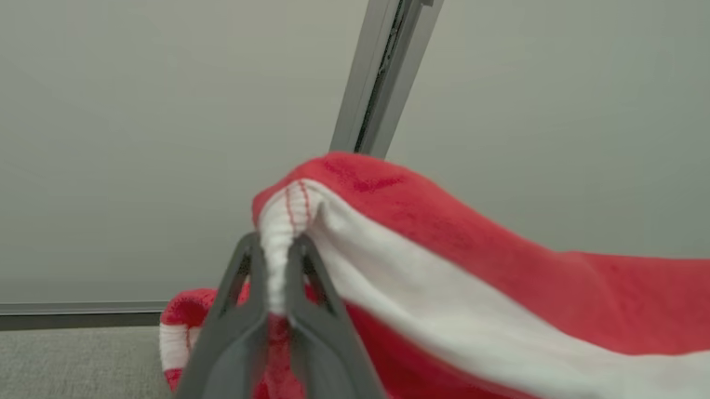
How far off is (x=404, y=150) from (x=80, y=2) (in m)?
0.362

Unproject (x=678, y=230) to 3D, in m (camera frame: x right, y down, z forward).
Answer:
(0.535, 0.052, 0.829)

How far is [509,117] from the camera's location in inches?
22.31

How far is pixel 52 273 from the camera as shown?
505 millimetres

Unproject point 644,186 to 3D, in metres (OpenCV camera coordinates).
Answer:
(0.419, -0.018, 0.725)

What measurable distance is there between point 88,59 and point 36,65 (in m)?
0.045

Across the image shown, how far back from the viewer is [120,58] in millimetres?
386

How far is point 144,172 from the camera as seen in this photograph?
0.464m

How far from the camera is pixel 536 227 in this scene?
0.712 meters

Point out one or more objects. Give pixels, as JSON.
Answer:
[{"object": "garment", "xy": [529, 296]}]

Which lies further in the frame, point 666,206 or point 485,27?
point 666,206

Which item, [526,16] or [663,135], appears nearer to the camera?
[526,16]

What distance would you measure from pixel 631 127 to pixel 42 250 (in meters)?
0.745

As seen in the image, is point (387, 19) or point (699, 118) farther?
point (699, 118)

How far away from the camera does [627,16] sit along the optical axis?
0.526 metres

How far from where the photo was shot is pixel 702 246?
2.897 feet

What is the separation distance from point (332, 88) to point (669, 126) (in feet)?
1.540

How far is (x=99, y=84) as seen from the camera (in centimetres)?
39.3
